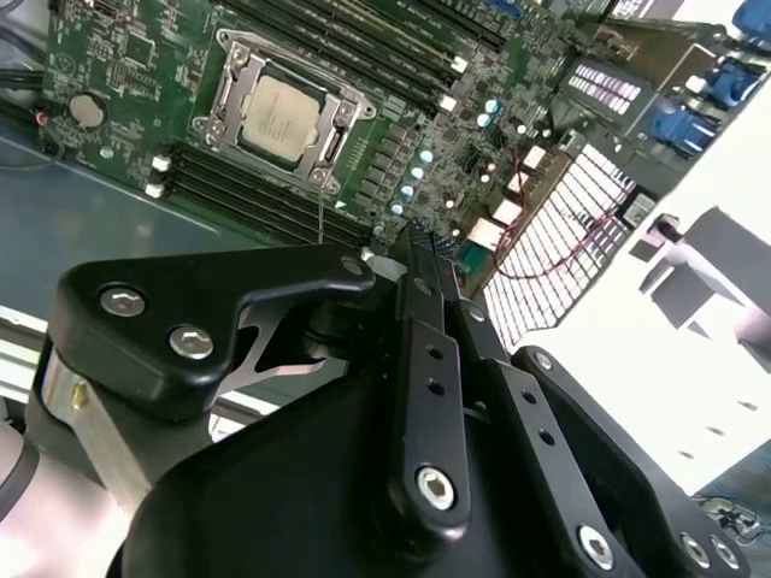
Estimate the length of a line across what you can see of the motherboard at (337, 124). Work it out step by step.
Actual span ≈ 31.9 cm
Opposite edges: (52, 124), (547, 124)
Span in the image = 547 - 52 = 495 px
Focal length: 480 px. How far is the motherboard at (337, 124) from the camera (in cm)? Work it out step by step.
Depth = focal length × actual span / span in the image = 480 × 31.9 / 495 = 30.9 cm
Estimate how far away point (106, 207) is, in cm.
30.1
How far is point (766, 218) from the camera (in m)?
0.34
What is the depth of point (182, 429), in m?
0.07
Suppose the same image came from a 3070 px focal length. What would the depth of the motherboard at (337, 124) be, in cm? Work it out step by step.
Depth = focal length × actual span / span in the image = 3070 × 31.9 / 495 = 197.8 cm
